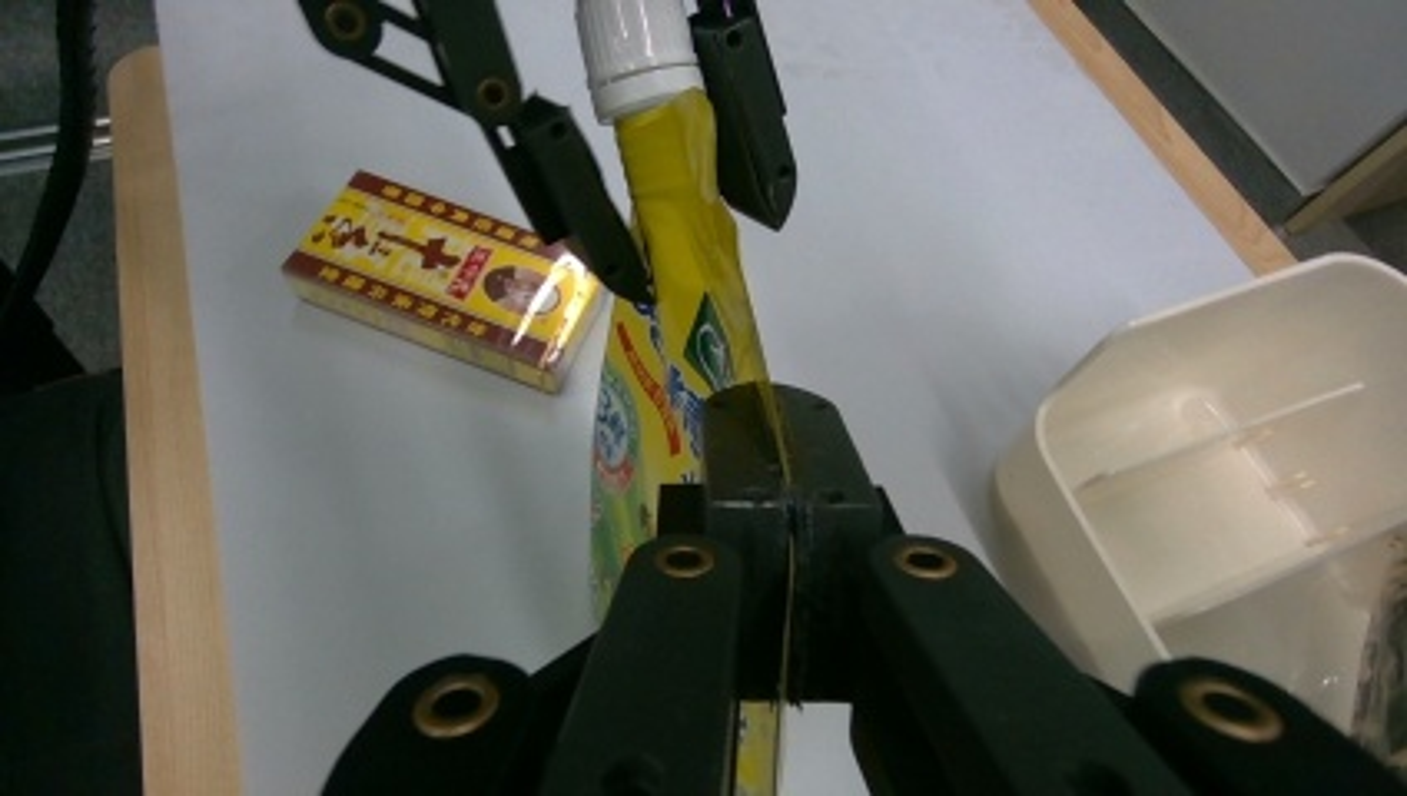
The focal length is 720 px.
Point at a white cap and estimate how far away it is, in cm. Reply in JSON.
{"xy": [638, 44], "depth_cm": 10.1}
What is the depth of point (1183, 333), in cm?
26.0
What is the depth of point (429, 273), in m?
0.292
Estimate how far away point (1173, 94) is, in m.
1.361
